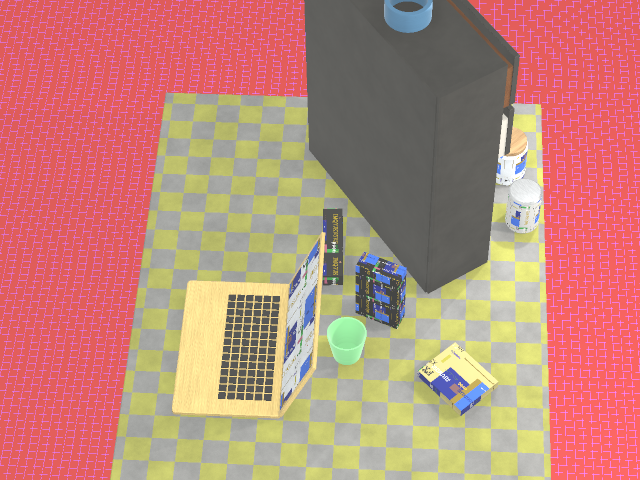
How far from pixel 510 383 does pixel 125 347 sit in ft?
4.812

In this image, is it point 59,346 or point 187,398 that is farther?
point 59,346

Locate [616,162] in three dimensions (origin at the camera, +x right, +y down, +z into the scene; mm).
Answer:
(871, -228, 5124)

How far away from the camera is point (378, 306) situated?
367.7cm

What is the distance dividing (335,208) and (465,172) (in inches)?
17.83

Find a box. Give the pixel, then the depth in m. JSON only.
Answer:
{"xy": [380, 290], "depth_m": 3.627}

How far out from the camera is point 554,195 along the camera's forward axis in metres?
5.054

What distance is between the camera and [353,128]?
12.155 feet

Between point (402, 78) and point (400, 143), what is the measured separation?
0.194 metres

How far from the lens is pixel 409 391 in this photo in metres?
3.619

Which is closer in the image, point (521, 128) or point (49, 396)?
point (521, 128)

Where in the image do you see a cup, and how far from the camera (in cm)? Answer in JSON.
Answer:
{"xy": [346, 339], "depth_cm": 368.4}

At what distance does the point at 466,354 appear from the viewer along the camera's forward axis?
11.956 ft

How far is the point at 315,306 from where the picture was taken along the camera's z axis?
3515 mm

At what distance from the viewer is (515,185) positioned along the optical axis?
149.62 inches

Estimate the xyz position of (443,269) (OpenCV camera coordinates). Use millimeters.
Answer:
(264, 63, 3728)

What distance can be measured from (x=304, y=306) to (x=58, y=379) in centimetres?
131.8

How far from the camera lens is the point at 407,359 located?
12.028ft

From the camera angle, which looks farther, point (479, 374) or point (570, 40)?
point (570, 40)
